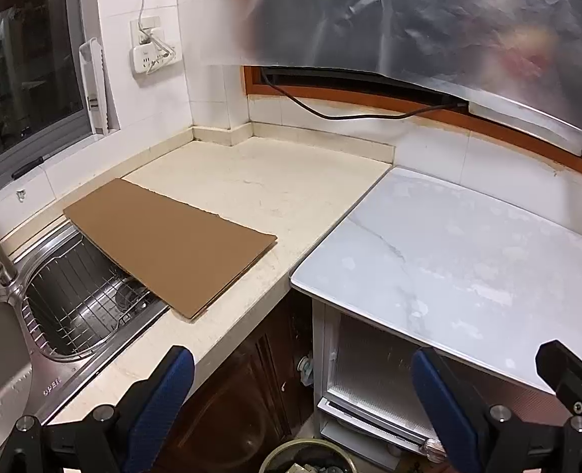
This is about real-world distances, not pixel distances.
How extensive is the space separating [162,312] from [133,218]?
255 millimetres

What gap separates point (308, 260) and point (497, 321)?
26.8 centimetres

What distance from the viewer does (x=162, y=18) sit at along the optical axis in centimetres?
64.9

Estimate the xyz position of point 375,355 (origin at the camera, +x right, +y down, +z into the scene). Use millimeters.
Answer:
(129, 180, 442)

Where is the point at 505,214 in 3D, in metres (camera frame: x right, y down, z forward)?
(0.411, -0.051, 0.502)

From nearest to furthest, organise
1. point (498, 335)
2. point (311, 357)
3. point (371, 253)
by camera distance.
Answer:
point (498, 335) → point (371, 253) → point (311, 357)

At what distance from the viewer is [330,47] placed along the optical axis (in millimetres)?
527

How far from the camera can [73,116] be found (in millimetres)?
661

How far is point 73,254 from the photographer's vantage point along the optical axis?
542mm

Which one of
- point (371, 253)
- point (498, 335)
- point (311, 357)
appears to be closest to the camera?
point (498, 335)

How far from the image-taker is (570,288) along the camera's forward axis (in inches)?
13.53

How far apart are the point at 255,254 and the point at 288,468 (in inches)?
28.41

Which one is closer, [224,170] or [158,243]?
[158,243]

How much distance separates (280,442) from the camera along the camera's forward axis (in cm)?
74.1

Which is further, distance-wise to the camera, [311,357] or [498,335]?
[311,357]

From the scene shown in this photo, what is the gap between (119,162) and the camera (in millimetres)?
732

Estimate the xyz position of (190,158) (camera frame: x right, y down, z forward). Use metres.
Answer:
(-0.261, -0.205, 0.767)

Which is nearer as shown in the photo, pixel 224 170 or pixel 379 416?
pixel 379 416

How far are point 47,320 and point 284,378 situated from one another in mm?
499

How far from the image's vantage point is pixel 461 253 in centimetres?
42.2

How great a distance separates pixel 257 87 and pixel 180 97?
24.0cm

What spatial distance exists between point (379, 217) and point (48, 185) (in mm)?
756

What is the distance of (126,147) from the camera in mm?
737
